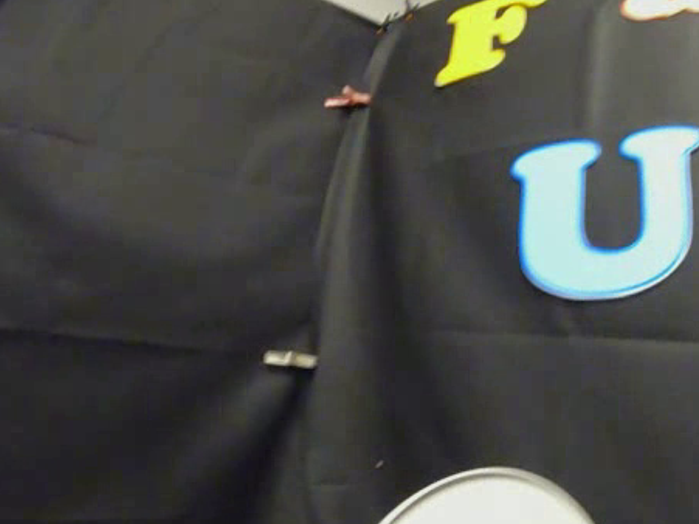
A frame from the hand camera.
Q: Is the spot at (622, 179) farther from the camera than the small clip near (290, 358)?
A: No.
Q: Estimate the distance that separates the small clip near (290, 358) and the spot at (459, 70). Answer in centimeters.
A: 91.1 cm or so.
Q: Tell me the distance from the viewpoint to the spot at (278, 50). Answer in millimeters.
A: Around 1358 mm.
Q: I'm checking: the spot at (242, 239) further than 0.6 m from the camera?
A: Yes.
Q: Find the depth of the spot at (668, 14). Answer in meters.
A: Looks like 0.834 m.
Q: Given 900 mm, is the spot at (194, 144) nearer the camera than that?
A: No.
